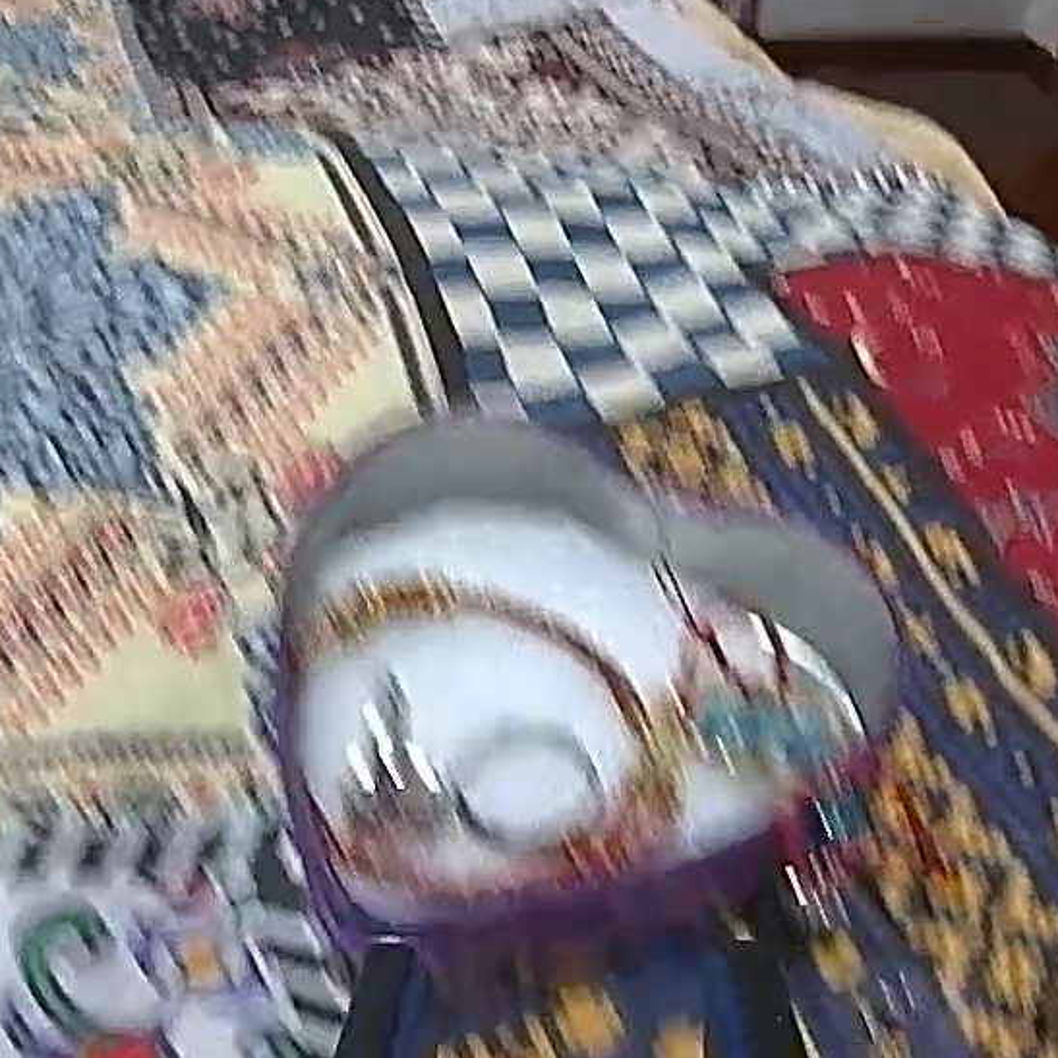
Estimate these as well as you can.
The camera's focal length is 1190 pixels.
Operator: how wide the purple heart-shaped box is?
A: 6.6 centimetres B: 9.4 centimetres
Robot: B
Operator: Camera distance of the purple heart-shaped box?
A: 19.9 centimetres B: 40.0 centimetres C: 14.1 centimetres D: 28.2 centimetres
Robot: A
